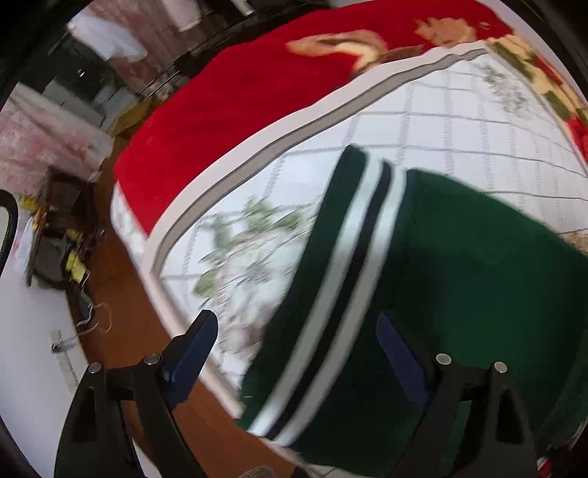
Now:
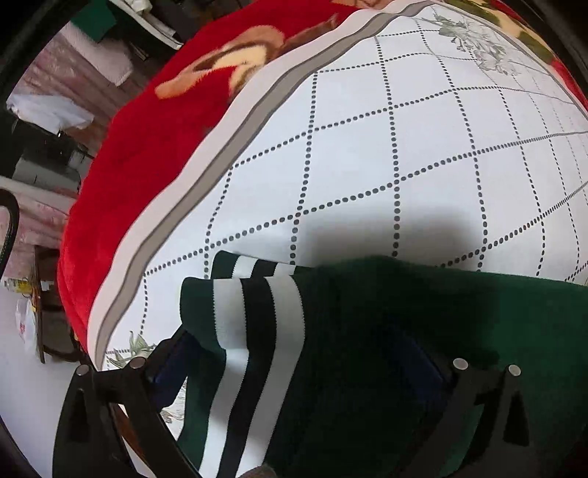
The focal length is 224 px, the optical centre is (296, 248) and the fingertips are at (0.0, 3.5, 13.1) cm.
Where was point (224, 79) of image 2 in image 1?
[349, 61]
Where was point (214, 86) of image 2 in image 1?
[339, 62]
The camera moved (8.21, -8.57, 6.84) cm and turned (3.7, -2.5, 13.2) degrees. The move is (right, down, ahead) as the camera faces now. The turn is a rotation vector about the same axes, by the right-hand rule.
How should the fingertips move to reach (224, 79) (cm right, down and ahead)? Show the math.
Same point in image 1: (349, 61)
Lens distortion: too large to triangulate
Depth ≈ 13.9 cm
Right of the camera ≈ -6.0 cm
Down from the camera ≈ -14.0 cm
From the fingertips = (right, down, depth) - fingertips = (-6.0, -14.0, 13.9) - (0.0, 3.5, 13.1) = (-6.0, -17.5, 0.8) cm
Is that point where the fingertips would close? no
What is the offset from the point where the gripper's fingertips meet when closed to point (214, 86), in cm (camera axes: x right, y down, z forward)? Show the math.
Same point in image 1: (339, 62)
Lens distortion: too large to triangulate
Depth ≈ 14.0 cm
Right of the camera ≈ -6.8 cm
Down from the camera ≈ -13.4 cm
From the fingertips = (right, down, depth) - fingertips = (-6.8, -13.4, 14.0) - (0.0, 3.5, 13.1) = (-6.8, -16.9, 0.9) cm
Is that point where the fingertips would close? no
